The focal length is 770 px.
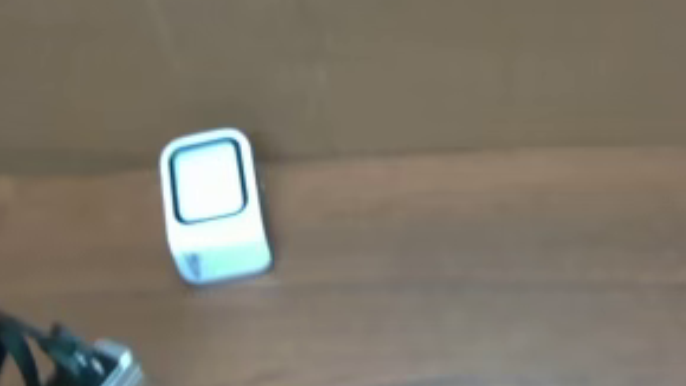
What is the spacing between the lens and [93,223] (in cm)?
82.5

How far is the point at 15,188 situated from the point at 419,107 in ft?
1.564

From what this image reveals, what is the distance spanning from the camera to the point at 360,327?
69.3 centimetres

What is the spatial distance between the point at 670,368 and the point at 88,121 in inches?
24.47

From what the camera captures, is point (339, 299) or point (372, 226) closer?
point (339, 299)

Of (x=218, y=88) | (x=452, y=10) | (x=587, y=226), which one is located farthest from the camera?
(x=218, y=88)

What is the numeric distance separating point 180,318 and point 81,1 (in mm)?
312

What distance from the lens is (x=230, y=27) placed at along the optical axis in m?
0.714

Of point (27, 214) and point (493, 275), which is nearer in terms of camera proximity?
point (493, 275)

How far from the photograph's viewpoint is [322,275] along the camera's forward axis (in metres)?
0.734

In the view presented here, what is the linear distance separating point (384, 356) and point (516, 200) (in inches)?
8.25

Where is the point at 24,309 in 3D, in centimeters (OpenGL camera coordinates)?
(-32.1, -11.7, -76.4)

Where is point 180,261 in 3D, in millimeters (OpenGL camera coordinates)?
(-153, -64, -720)

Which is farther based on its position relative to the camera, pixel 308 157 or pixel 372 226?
pixel 308 157

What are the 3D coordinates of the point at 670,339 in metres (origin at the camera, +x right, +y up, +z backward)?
(0.270, -0.121, -0.639)

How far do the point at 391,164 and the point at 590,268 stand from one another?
9.06 inches

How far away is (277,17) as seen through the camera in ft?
2.304

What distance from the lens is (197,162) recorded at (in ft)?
2.420

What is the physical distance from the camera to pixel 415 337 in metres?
0.677

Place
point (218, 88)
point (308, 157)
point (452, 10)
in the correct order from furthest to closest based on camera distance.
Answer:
1. point (308, 157)
2. point (218, 88)
3. point (452, 10)

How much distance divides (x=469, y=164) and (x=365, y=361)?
243 millimetres

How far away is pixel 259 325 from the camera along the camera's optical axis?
0.709 metres

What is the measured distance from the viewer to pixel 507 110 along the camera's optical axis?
763 mm
